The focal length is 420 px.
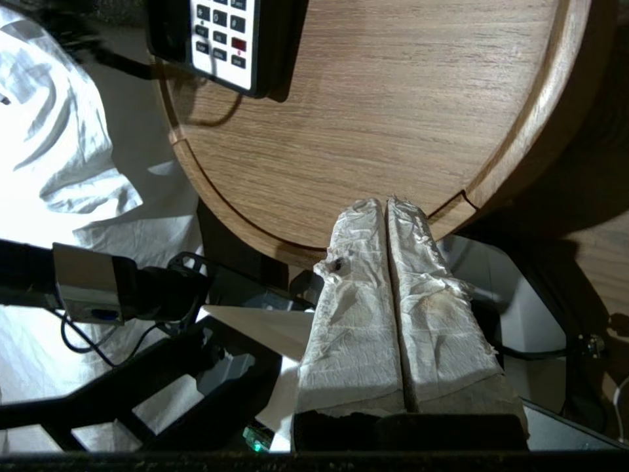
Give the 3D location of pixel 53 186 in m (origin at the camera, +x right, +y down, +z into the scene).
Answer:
(-0.406, -0.077, 0.684)

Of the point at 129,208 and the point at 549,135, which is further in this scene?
the point at 129,208

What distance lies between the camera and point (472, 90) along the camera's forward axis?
9.28 inches

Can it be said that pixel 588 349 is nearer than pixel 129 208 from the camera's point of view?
Yes

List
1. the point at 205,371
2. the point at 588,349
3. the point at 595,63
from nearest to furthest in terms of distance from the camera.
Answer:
the point at 595,63
the point at 205,371
the point at 588,349

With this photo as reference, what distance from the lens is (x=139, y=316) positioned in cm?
64.3

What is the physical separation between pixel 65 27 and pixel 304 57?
1.705 ft

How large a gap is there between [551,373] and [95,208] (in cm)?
75.3

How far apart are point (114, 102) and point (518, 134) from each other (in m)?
0.672

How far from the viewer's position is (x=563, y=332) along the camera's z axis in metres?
0.560

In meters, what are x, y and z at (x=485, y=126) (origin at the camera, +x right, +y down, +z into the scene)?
(0.099, -0.063, 0.237)

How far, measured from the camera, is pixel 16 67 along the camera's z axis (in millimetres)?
613

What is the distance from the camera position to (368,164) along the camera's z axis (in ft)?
0.942

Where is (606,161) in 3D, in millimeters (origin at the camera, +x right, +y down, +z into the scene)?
(494, -126, 673)

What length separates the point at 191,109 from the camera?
1.365 feet

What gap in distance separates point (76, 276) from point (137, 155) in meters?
0.305

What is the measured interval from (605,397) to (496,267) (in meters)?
0.413

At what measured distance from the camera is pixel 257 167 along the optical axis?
369 mm

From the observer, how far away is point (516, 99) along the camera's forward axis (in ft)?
0.736

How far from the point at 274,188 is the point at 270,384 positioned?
0.157 metres

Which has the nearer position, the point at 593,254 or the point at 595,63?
the point at 595,63

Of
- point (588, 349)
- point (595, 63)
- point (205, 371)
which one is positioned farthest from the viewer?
point (588, 349)

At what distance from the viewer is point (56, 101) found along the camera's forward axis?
0.652m
